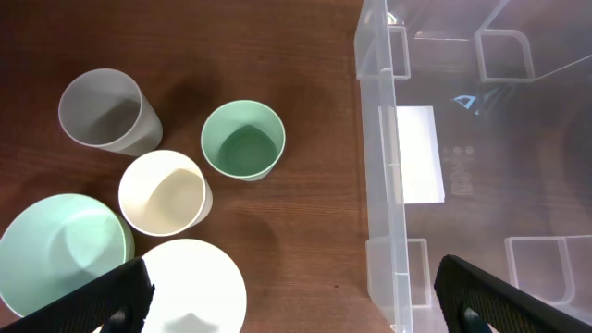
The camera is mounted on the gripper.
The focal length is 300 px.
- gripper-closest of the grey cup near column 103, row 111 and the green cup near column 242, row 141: The green cup
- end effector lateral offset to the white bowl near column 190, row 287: Left by 11.7cm
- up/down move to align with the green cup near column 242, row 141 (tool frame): Down by 6.1cm
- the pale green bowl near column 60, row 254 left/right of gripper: Left
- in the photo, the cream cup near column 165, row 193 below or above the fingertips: Above
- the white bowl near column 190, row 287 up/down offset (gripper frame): Down by 18.9cm
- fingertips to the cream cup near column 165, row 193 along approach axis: 22.2cm
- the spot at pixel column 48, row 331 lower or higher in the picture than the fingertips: Lower
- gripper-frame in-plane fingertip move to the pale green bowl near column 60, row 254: Left by 25.8cm, down by 15.7cm
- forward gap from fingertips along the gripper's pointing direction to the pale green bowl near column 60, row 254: 17.8cm
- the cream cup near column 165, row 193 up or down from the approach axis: Down
